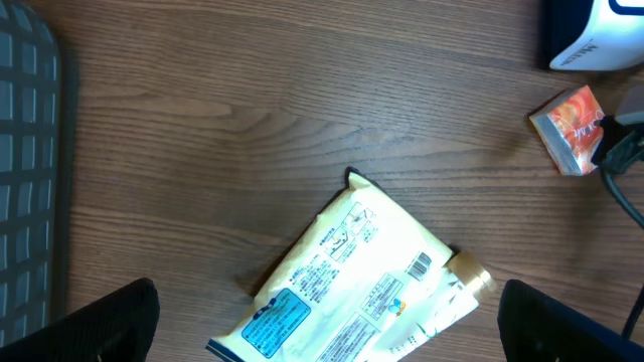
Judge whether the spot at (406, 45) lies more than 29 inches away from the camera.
No
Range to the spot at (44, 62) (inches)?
Around 10.1 inches.
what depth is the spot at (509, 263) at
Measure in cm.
35.4 centimetres, roughly.
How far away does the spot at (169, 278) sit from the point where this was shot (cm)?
It's 33.7 centimetres away.
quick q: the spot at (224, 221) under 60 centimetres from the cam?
Yes
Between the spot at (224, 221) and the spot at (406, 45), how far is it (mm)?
~257 millimetres
